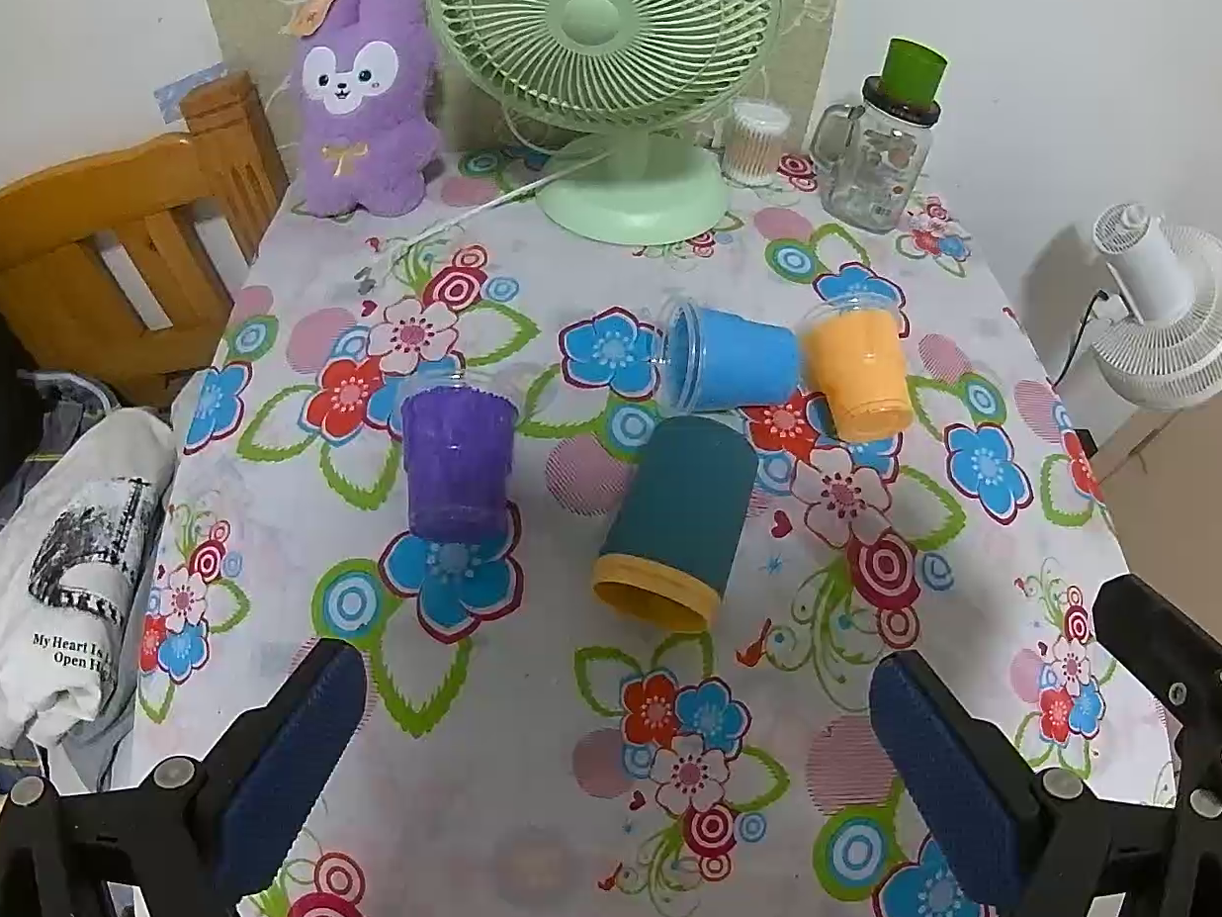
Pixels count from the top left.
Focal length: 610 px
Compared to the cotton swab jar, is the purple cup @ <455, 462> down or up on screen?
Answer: down
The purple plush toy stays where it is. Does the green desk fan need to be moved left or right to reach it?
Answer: left
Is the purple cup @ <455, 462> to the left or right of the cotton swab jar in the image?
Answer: left
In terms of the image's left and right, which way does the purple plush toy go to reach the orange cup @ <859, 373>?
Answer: right
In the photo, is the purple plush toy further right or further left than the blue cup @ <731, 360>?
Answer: left
